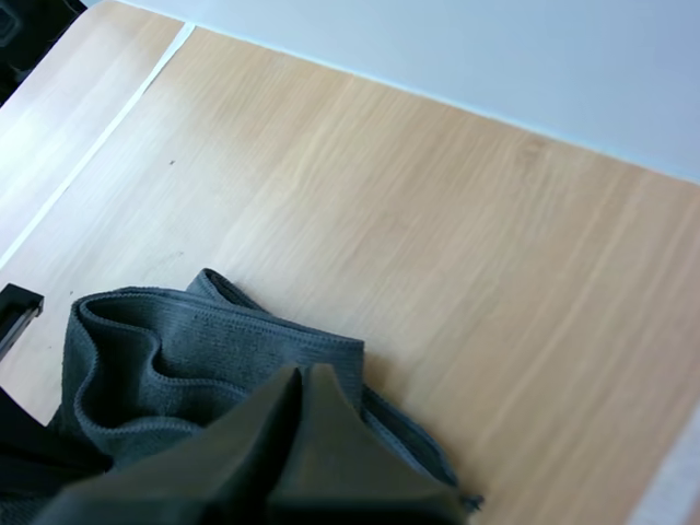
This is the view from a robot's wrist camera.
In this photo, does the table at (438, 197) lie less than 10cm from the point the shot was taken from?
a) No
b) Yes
a
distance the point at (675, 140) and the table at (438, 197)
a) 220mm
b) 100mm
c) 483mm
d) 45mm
b
